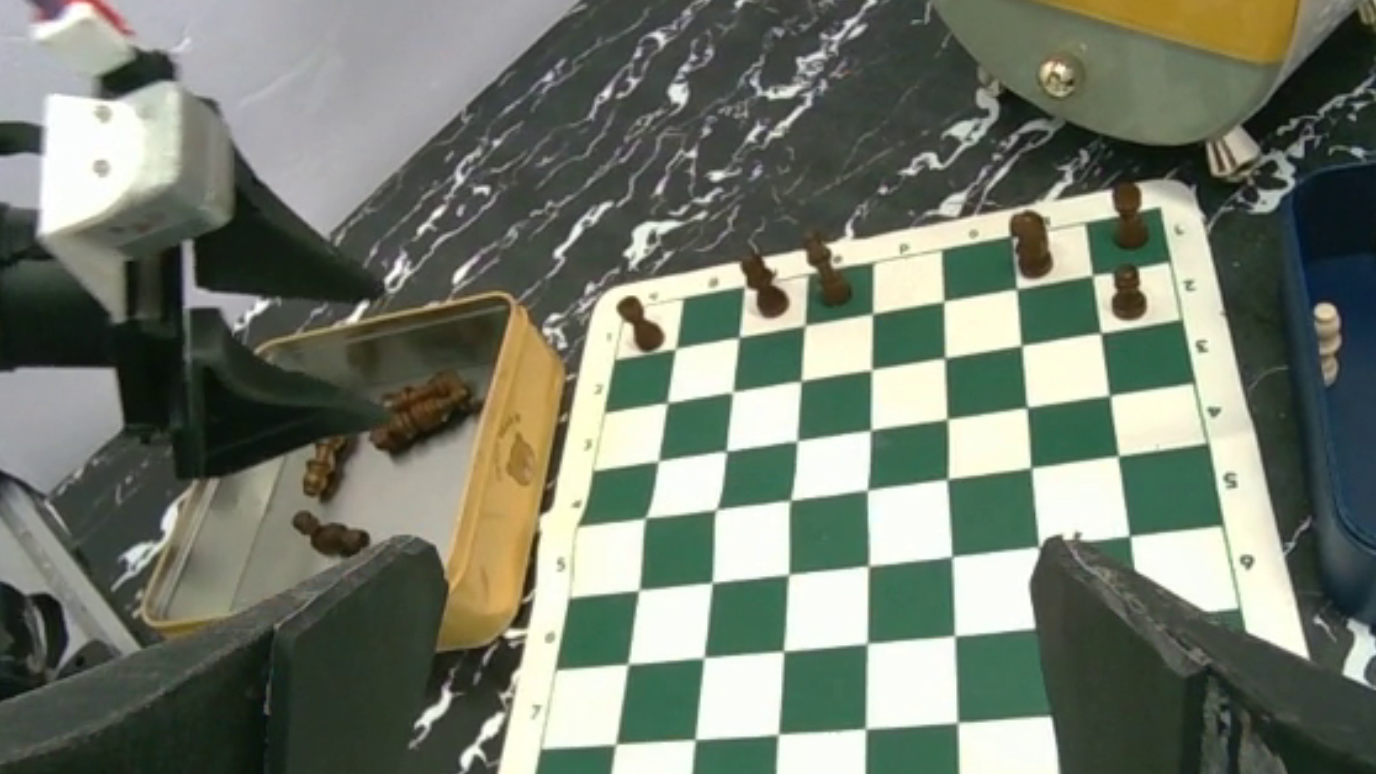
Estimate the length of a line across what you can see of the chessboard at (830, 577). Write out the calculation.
Real span ≈ 33.5 cm
Edges: (525, 632), (1268, 500)
Span in the image = sqrt((1268 - 525)^2 + (632 - 500)^2) = 755 px
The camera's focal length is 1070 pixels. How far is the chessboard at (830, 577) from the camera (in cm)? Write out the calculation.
Distance from the camera = focal length * real span / span in the image = 1070 * 33.5 / 755 = 47.5 cm
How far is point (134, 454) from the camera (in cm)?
69.3
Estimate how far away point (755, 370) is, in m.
0.56
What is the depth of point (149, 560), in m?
0.63
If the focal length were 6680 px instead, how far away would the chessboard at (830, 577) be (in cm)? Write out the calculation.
Distance from the camera = focal length * real span / span in the image = 6680 * 33.5 / 755 = 296.4 cm
